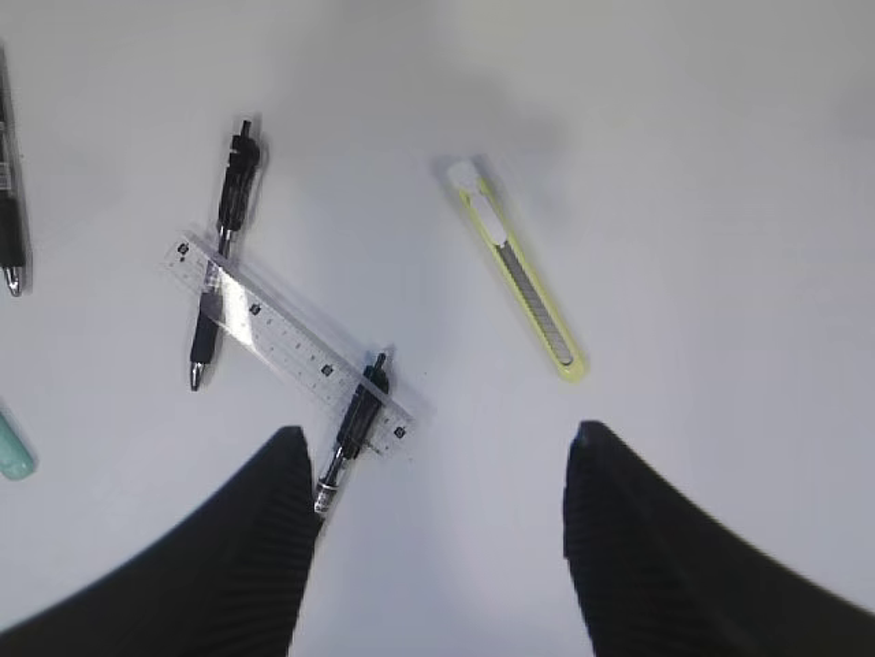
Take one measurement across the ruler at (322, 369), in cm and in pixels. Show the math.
Physical size ≈ 15.9 cm
Opposite edges: (171, 248), (407, 437)
Size in the image = √((407 - 171)² + (437 - 248)²) = 302 px
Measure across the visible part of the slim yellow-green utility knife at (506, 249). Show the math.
Physical size ≈ 12.6 cm
Opposite edges: (457, 162), (579, 377)
Size in the image = √((579 - 457)² + (377 - 162)²) = 247 px
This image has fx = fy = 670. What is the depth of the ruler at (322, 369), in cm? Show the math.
Distance from the camera = focal length × physical size / size in the image = 670 × 15.9 / 302 = 35.3 cm
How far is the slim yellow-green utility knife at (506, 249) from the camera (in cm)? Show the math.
Distance from the camera = focal length × physical size / size in the image = 670 × 12.6 / 247 = 34.2 cm
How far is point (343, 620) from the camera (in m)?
0.36
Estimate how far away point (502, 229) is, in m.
0.34
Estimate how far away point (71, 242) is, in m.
0.37
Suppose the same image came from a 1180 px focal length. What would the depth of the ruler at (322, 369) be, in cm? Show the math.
Distance from the camera = focal length × physical size / size in the image = 1180 × 15.9 / 302 = 62.1 cm
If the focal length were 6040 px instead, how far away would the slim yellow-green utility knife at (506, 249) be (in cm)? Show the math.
Distance from the camera = focal length × physical size / size in the image = 6040 × 12.6 / 247 = 308.1 cm
